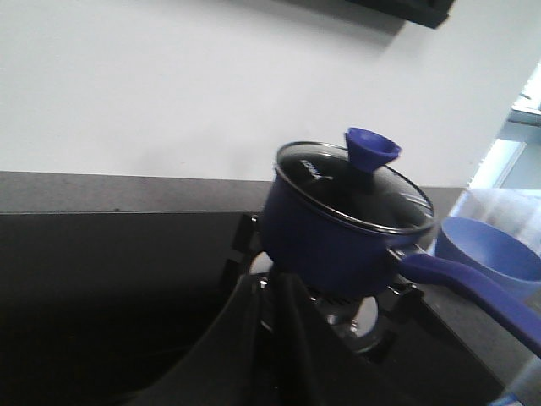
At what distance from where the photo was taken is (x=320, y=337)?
0.081 m

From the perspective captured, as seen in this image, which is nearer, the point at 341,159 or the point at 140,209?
the point at 341,159

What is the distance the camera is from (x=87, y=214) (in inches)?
19.21

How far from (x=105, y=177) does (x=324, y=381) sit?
0.557 meters

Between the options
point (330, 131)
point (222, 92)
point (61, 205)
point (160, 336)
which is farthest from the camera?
point (330, 131)

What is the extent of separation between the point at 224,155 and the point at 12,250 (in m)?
0.316

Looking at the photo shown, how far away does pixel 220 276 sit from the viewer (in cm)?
46.3

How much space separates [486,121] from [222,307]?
0.729m

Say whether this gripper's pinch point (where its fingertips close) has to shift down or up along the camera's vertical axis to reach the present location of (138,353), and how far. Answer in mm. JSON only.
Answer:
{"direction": "down", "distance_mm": 107}

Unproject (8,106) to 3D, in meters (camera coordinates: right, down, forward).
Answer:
(-0.302, -0.091, 0.484)

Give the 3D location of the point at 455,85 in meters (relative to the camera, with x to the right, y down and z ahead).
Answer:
(0.344, -0.187, 0.784)

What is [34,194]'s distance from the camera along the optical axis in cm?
49.4

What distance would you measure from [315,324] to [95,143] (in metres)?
0.529

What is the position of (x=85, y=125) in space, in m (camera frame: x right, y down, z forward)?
(-0.235, -0.077, 0.532)

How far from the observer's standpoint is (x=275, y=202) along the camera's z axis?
1.298 ft

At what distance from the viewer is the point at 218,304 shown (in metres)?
0.425

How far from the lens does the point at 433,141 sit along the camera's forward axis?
845 millimetres

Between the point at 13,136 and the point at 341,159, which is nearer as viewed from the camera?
the point at 341,159

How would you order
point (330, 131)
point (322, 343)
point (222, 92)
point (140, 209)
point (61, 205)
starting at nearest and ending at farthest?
point (322, 343), point (61, 205), point (140, 209), point (222, 92), point (330, 131)

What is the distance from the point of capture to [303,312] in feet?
0.296

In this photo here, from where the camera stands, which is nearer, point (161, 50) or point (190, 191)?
point (161, 50)

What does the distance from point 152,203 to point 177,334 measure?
0.714 ft

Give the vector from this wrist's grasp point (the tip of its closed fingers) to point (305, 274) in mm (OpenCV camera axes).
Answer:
(32, 47, 261)

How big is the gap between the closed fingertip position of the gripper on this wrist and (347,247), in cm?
24.7

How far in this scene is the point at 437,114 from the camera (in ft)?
2.645

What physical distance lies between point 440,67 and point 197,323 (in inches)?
24.08

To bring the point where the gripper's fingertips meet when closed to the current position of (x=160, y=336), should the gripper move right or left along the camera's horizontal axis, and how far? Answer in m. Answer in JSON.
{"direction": "left", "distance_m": 0.098}
